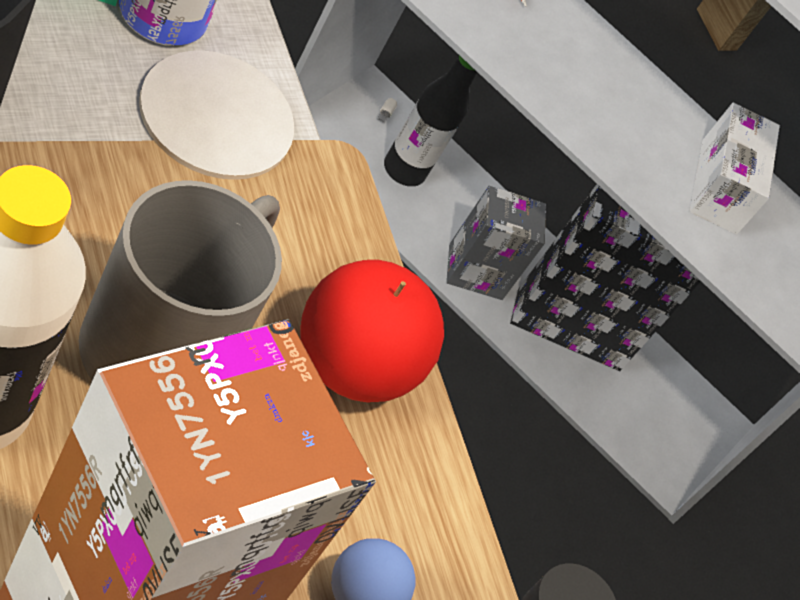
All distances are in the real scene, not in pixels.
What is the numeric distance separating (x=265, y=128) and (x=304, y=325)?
0.154m

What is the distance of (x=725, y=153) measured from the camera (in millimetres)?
1842

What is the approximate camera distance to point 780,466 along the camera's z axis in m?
2.163

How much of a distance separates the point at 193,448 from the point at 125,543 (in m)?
0.048

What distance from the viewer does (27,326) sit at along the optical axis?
701mm

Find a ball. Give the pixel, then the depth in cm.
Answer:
(373,572), 78.3 cm

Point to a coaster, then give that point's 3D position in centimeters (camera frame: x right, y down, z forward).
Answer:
(216, 115), at (-10.3, -10.3, 95.0)

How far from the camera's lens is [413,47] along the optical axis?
2343 millimetres

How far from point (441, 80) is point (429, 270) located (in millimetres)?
236

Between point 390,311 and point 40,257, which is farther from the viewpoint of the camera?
point 390,311

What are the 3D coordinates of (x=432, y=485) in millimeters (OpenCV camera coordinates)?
(17, 95, 869)

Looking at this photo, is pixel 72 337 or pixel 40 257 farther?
pixel 72 337

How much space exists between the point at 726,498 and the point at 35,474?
4.723ft

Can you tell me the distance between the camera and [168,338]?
778 millimetres

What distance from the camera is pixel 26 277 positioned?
691 mm

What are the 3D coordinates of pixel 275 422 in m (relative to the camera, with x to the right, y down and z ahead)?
(-0.044, 0.043, 0.601)

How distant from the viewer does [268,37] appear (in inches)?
39.59

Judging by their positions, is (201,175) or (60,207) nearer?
(60,207)

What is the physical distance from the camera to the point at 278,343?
621mm
